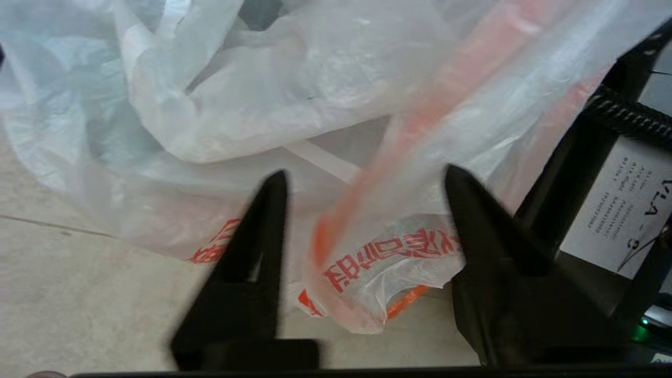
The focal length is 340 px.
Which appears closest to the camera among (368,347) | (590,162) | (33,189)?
(590,162)

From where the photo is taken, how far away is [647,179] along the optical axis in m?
0.24

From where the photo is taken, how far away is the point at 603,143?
233mm

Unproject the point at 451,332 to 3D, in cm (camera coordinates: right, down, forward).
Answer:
(19.5, 23.5, 57.1)

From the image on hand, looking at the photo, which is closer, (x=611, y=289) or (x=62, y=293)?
(x=611, y=289)

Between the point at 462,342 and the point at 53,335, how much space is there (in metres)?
0.60

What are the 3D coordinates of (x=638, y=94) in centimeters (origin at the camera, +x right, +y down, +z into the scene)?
(20.0, -6.5, 22.4)

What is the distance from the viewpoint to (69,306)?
0.42 m

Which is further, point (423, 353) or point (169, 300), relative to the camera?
point (423, 353)

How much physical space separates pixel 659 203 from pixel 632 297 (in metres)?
0.08

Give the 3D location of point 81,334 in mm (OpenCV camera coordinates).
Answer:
(-323, 179, 427)

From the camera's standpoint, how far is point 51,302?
410 millimetres

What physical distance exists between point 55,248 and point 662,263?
601 mm

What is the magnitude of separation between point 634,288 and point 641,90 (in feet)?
0.52

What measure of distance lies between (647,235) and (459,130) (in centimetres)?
23.3

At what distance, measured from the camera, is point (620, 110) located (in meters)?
0.22

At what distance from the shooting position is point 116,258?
0.42 meters

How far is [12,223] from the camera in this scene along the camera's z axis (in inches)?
15.00

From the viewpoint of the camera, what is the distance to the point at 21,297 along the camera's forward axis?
0.40 meters

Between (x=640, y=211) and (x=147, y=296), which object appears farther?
(x=147, y=296)

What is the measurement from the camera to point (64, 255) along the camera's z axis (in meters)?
0.40

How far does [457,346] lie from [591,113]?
0.47 m

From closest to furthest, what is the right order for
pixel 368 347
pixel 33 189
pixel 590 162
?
pixel 590 162
pixel 33 189
pixel 368 347
